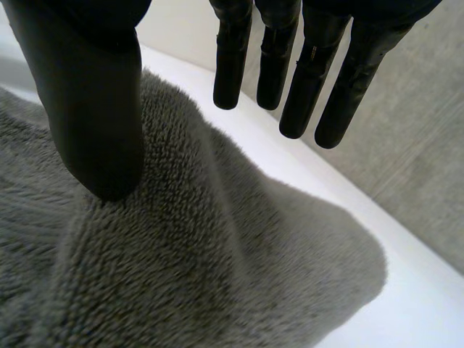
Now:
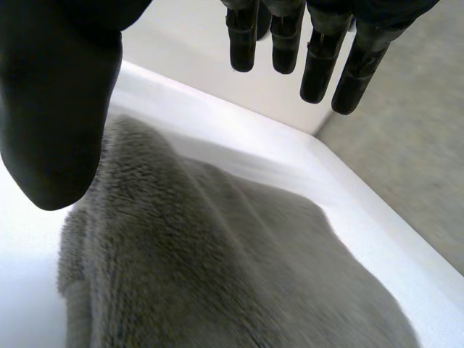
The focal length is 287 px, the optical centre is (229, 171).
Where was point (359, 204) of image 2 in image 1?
[258, 127]
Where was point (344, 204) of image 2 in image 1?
[242, 126]
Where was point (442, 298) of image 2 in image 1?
[327, 193]
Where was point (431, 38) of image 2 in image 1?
out of view
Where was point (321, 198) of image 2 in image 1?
[218, 120]
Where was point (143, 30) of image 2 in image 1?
out of view
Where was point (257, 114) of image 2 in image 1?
[151, 48]
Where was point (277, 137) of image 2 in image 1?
[172, 69]
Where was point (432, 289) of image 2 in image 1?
[319, 188]
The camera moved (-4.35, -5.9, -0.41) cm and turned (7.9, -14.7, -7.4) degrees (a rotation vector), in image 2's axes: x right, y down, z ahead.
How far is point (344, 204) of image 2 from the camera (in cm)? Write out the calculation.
Same point in image 1: (242, 126)
Lens distortion: small
Without the rotation = (242, 126) rotated by (-7.9, 14.7, 7.4) degrees = (321, 172)
Parallax in y = 172 - 204 = -32 px
Pixels from centre = 172 - 171 = 1 px
Depth = (focal length * move down - pixels from centre * move ahead) / parallax = (287 * (-5.9) - 1 * (-0.41)) / (-32) = (-1693.3 - (-0.41)) / (-32) = -1692.89 / (-32) = 52.9 cm
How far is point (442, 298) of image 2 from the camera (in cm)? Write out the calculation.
Same point in image 1: (327, 193)
Lens distortion: small
Without the rotation = (327, 193) rotated by (-7.9, 14.7, 7.4) degrees = (416, 259)
Parallax in y = 259 - 298 = -39 px
Pixels from centre = 259 - 171 = 88 px
Depth = (focal length * move down - pixels from centre * move ahead) / parallax = (287 * (-5.9) - 88 * (-0.41)) / (-39) = (-1693.3 - (-36.08)) / (-39) = -1657.22 / (-39) = 42.5 cm
